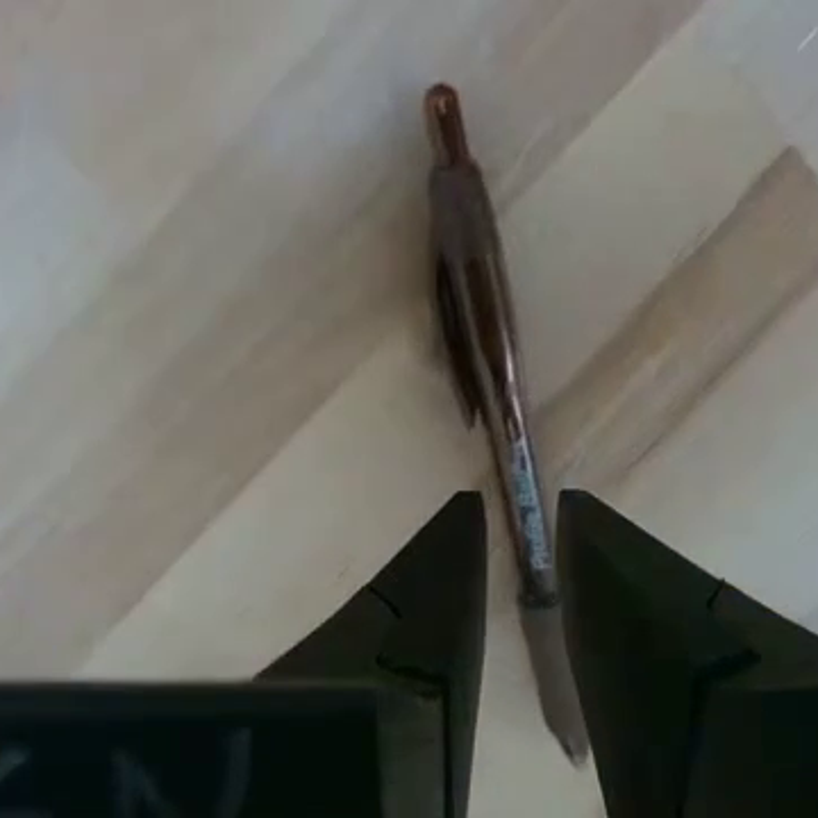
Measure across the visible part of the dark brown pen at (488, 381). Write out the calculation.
Real span ≈ 12.8 cm
Endpoints: (438, 87), (546, 721)
Span in the image = √((546 - 438)² + (721 - 87)²) = 643 px
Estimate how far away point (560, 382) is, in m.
0.14
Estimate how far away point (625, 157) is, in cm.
13.3
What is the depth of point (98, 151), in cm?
12.2
